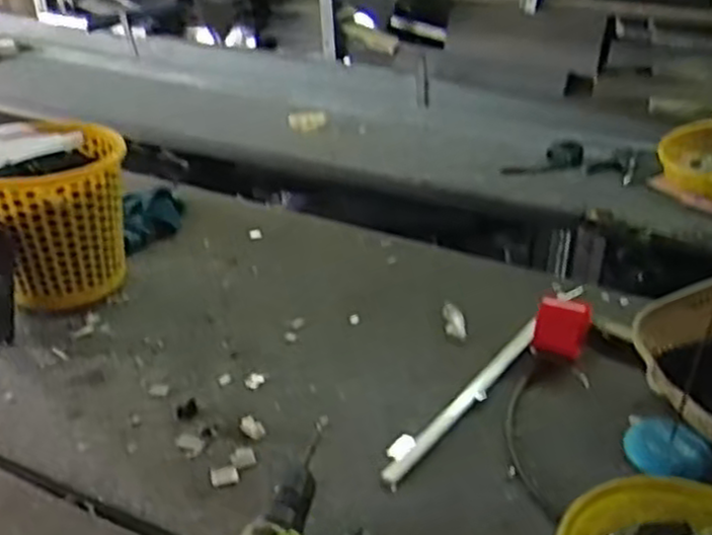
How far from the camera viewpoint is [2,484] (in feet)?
2.562

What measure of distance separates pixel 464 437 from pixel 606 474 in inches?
5.94

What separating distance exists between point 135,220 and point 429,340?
1.714 ft

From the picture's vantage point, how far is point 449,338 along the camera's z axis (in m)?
1.008

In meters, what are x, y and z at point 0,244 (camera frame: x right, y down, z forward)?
(-0.439, -0.027, 0.978)

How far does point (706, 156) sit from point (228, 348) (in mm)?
1175

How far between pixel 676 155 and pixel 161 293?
119.1 centimetres

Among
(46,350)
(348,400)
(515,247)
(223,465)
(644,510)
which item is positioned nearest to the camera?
(644,510)

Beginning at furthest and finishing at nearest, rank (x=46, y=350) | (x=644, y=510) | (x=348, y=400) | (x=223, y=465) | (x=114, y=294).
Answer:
(x=114, y=294)
(x=46, y=350)
(x=348, y=400)
(x=223, y=465)
(x=644, y=510)

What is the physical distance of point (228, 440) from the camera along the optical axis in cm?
82.6

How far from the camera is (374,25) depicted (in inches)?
86.78

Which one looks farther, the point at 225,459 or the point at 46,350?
the point at 46,350

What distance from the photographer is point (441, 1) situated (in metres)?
2.096

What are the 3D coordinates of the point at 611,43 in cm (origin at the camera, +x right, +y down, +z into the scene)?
(61.8, -54.1, 192.8)

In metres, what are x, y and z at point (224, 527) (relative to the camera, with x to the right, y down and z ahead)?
(-0.122, 0.241, 0.714)

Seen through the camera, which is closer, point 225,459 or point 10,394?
point 225,459

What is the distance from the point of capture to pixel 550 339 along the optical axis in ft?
3.093

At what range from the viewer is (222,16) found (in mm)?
2550

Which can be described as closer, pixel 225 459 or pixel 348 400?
pixel 225 459

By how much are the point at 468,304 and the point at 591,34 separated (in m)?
1.180

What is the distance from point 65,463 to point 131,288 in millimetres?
356

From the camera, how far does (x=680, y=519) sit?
2.216 feet

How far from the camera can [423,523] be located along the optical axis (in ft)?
2.363
